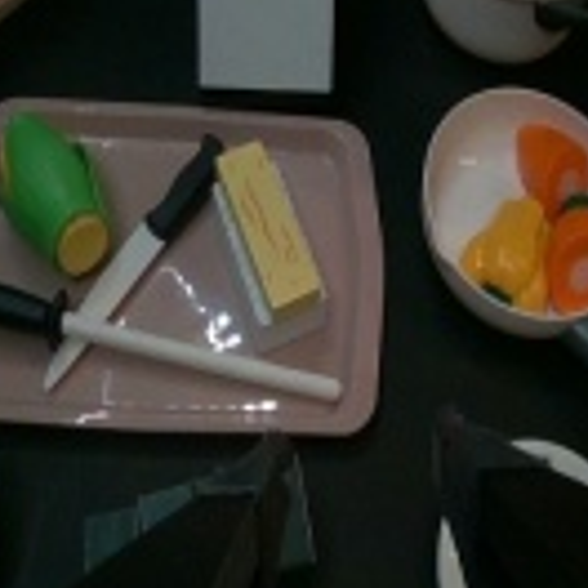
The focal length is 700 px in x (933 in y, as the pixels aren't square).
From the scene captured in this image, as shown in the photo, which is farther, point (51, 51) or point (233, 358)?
point (51, 51)

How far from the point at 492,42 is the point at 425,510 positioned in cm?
21.4

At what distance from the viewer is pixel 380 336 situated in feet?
1.123

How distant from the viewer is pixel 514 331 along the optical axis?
0.335 meters

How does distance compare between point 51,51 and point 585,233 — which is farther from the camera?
point 51,51

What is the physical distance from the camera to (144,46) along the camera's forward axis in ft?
1.369

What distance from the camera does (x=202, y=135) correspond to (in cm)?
38.6

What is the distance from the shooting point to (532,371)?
34.2 centimetres

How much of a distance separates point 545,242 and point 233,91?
0.182 m

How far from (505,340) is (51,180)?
0.226 m

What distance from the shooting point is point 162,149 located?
38.7 cm

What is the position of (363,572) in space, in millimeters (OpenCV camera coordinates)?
(30, 92, 302)

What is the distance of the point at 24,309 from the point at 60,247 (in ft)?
0.089

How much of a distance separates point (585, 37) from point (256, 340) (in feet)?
0.857

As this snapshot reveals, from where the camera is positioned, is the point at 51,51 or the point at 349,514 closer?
the point at 349,514

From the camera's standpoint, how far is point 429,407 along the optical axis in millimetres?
333

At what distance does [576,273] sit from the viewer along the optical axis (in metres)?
0.335

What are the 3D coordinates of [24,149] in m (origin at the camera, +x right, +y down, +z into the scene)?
(-0.125, -0.050, 0.336)

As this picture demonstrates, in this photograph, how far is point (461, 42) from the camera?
416mm

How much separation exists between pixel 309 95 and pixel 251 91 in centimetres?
3.3

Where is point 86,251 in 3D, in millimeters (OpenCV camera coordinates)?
(-97, -15, 336)
